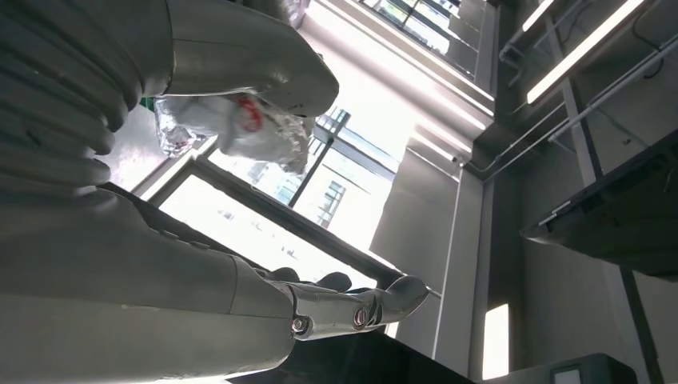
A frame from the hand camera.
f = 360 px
Question: Does the gap between the lens and the spot at pixel (377, 365) exceed 30 cm? Return a boolean.
Answer: True

Question: I'm wondering how far the spot at pixel (393, 352) is from the spot at pixel (377, 365).
Answer: Around 2.7 cm, point to point.

Question: what is distance of the spot at pixel (393, 352) to the camera
Answer: 45.8 cm, roughly.

Question: Along the viewing direction, how far away is the spot at pixel (294, 364)?
Answer: Around 41.9 cm.

